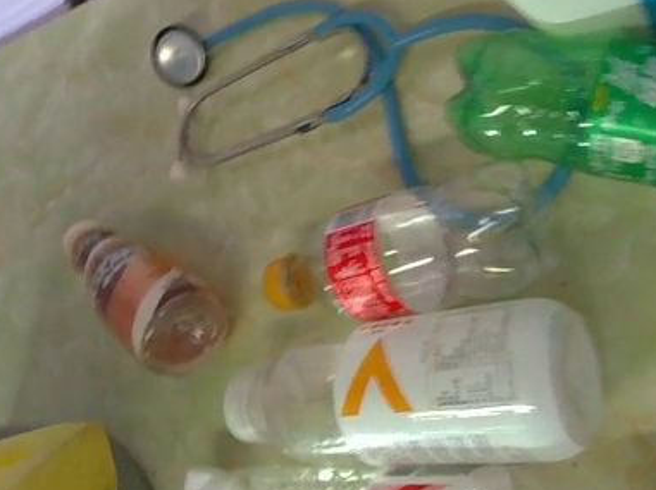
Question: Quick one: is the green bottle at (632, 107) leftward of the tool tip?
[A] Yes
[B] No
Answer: [B]

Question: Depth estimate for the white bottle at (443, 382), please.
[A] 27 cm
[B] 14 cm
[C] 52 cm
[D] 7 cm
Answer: [A]

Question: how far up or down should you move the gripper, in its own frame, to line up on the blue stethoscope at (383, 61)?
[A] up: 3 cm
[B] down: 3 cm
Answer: [B]

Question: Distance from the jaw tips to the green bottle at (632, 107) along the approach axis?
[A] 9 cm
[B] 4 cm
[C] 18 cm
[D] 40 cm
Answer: [C]

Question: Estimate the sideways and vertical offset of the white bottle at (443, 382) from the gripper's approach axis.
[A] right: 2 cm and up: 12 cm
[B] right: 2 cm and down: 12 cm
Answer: [B]

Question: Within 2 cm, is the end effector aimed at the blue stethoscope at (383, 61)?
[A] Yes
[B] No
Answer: [B]

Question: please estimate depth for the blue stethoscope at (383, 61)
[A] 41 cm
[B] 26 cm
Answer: [A]

